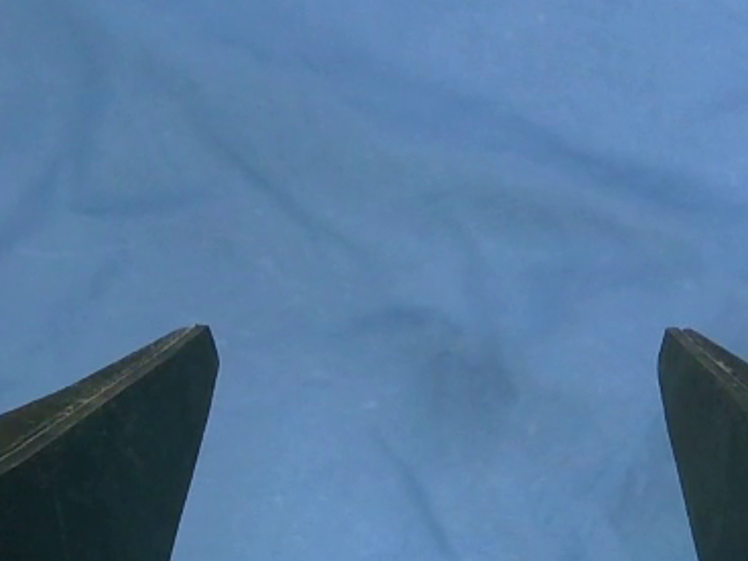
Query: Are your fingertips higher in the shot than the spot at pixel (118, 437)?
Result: yes
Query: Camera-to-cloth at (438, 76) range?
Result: about 26.7 centimeters
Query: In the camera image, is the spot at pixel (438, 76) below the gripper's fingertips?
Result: no
